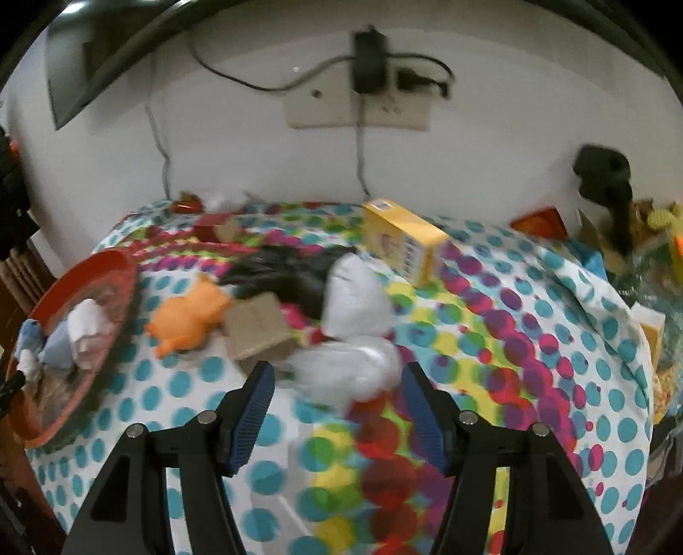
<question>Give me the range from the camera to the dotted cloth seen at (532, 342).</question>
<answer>About 0.179 meters.</answer>
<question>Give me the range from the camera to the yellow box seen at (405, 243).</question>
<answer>About 0.218 meters.</answer>
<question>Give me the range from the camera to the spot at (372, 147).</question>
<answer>About 0.283 meters.</answer>
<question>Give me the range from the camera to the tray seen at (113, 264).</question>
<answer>About 0.299 meters.</answer>
